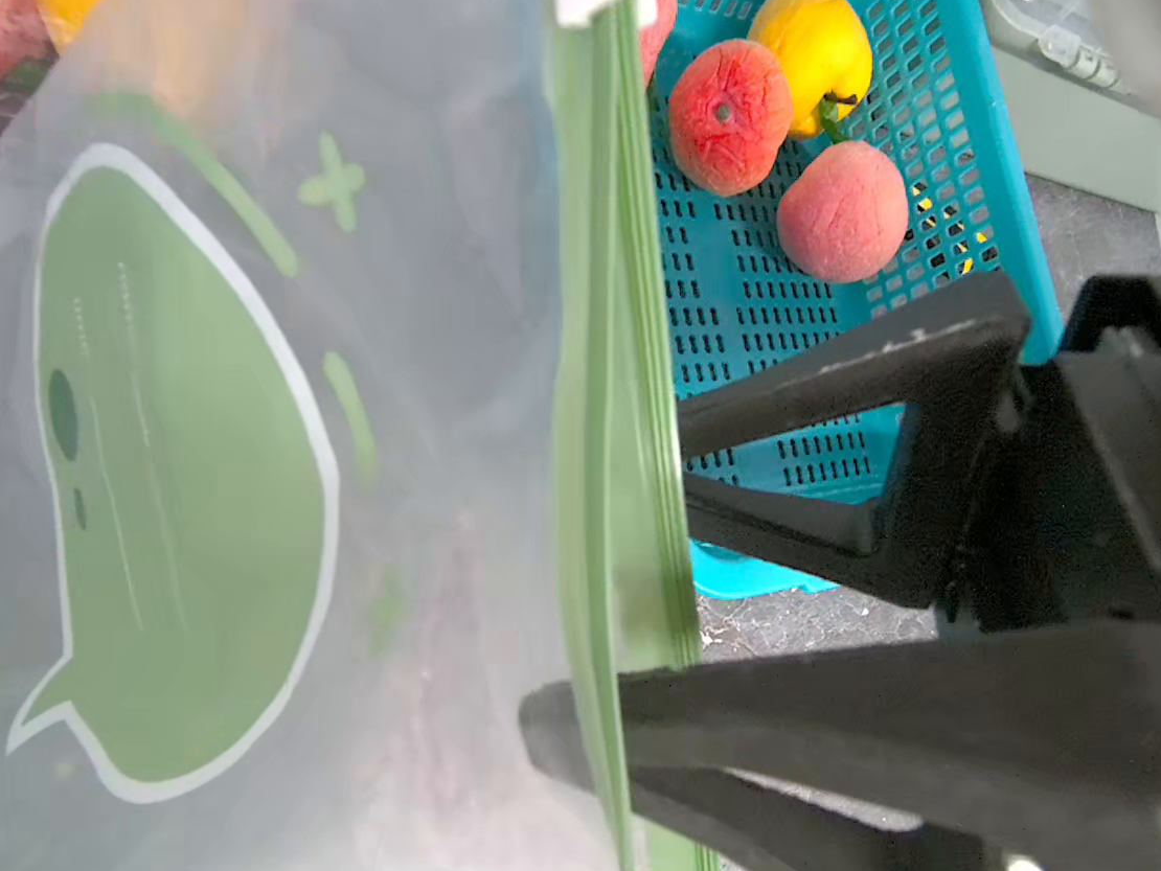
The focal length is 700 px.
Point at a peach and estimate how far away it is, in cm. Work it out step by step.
Position in the image: (727, 99)
Edges: (673, 87), (783, 142)
Size in pixels = √((783 - 673)² + (142 - 87)²) = 123 px
True size ≈ 6.2 cm
Distance = focal length · true size / size in pixels = 700 · 6.2 / 123 = 35.3 cm
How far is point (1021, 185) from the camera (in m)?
0.375
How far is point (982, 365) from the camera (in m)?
0.114
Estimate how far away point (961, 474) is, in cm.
12.8
